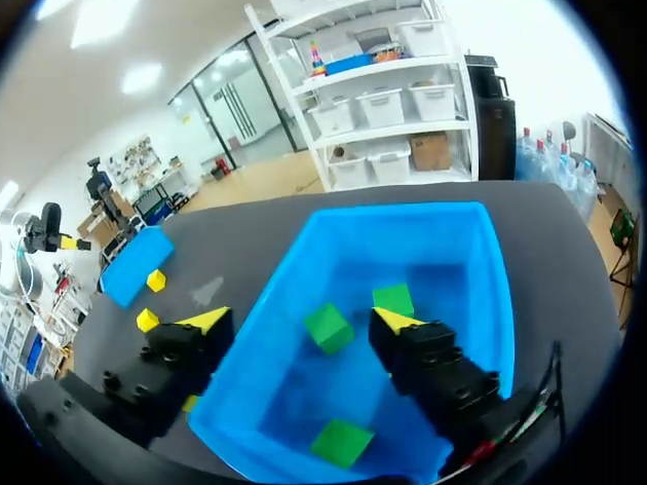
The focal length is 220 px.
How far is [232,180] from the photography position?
11.164 feet

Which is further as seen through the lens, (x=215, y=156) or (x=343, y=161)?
(x=215, y=156)

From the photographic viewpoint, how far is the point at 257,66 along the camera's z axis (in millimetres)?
2331

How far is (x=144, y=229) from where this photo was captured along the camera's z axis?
48.9cm

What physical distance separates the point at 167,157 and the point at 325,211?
4727 millimetres

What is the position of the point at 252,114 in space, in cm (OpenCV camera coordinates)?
(-115.3, -211.6, 300.0)

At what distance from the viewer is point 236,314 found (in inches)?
9.81

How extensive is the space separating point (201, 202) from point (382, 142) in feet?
9.878

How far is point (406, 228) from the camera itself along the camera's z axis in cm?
19.0

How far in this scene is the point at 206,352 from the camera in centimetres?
7.7

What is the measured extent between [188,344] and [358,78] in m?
1.860

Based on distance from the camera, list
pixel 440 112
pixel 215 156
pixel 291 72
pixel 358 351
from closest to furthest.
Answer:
pixel 358 351 < pixel 440 112 < pixel 291 72 < pixel 215 156

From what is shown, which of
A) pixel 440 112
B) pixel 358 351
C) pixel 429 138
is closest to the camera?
pixel 358 351

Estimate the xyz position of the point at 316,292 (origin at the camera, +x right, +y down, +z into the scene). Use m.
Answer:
(-0.006, 0.051, 0.217)

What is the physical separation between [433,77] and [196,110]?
13.207 ft

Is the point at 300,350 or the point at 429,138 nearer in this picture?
the point at 300,350

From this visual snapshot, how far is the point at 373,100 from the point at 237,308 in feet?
4.217

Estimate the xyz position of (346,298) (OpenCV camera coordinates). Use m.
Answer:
(0.024, 0.058, 0.218)

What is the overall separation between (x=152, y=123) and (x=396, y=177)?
4581 mm

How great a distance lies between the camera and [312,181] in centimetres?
224.1

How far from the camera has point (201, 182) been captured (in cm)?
409.4

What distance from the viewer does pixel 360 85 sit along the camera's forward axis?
1375 millimetres

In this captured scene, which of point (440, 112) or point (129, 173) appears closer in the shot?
point (440, 112)
